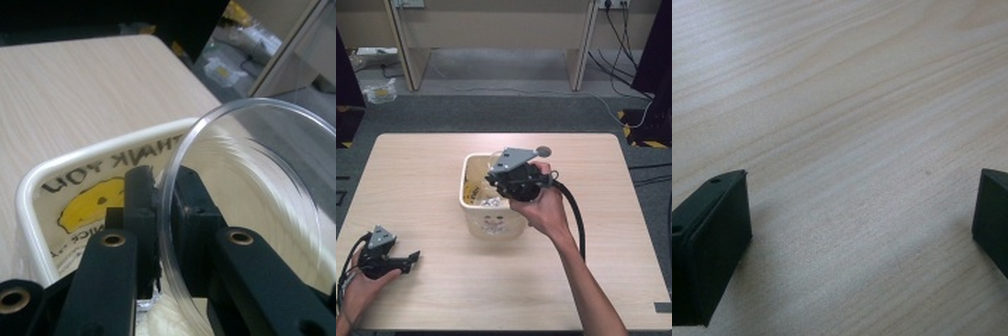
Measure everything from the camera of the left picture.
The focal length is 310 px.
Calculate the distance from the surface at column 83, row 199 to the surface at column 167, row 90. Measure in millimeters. Around 312 mm.
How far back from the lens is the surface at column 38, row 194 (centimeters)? Around 16.6 cm.
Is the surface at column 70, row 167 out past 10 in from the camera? No.
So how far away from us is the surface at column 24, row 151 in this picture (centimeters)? Around 33.3 cm.
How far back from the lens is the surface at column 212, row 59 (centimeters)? Around 181.4 cm.
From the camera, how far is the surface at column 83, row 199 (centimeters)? Around 22.2 cm.
